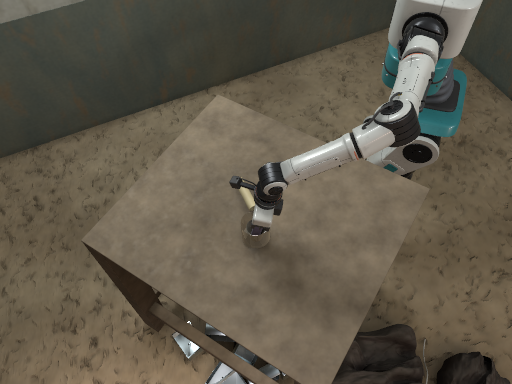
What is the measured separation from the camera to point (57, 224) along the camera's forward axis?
2.26m

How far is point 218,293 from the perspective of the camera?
1202 mm

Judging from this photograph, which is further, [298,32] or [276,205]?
[298,32]

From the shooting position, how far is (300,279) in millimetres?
1218

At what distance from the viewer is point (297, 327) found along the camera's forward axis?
1.15 meters

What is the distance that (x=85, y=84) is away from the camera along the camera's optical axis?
7.782 feet

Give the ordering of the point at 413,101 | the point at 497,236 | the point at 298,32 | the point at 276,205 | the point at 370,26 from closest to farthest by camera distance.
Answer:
1. the point at 413,101
2. the point at 276,205
3. the point at 497,236
4. the point at 298,32
5. the point at 370,26

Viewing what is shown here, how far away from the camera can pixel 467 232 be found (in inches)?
85.20

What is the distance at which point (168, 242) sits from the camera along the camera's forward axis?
50.89 inches

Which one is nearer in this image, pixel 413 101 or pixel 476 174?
pixel 413 101

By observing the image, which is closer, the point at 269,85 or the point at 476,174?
the point at 476,174

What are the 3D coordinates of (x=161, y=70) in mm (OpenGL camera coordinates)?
(-533, 685, -2511)

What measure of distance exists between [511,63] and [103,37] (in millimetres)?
2235

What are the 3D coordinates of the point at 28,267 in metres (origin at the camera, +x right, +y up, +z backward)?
(-1.088, -0.361, -2.130)

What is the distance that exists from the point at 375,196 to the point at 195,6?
1507mm

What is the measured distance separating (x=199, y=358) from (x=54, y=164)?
1364 mm

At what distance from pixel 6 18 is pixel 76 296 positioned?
1.27 metres

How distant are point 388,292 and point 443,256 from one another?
334 mm

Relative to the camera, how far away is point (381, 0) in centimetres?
281.4

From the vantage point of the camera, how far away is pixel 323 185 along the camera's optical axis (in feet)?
4.55

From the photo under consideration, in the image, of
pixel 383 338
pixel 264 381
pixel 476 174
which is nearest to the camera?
pixel 264 381

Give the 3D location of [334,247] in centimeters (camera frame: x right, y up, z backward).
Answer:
(22.3, -15.8, -126.8)

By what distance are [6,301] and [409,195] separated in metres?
1.82
